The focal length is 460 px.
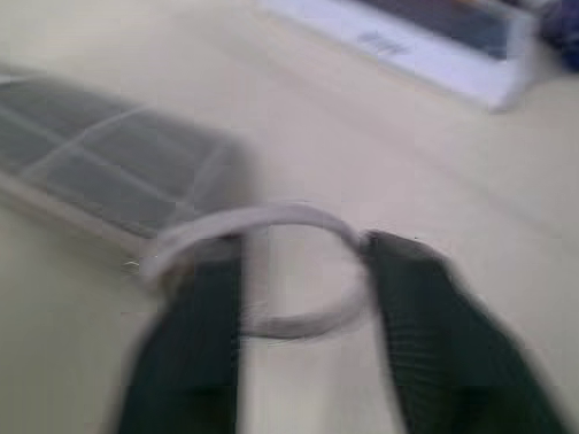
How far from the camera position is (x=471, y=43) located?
1.021 feet

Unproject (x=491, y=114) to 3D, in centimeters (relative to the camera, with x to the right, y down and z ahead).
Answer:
(13.5, -6.9, 31.2)

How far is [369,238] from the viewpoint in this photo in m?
0.09

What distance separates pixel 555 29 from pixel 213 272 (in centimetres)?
38.0

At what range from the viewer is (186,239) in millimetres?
88

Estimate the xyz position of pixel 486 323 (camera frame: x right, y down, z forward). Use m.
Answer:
(0.031, 0.017, 0.072)

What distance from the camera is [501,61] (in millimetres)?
304

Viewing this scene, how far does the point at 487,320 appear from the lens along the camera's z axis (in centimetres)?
7.3

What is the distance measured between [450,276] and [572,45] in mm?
353

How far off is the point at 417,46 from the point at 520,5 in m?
0.13

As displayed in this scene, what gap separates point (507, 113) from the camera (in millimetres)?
317

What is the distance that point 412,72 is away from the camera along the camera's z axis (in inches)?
12.16

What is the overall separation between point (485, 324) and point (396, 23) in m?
0.28

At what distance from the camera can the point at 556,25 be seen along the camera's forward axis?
0.35 m

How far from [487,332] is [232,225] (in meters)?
0.05

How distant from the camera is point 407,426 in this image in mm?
74

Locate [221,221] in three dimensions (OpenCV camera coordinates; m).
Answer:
(-0.014, 0.001, 0.089)
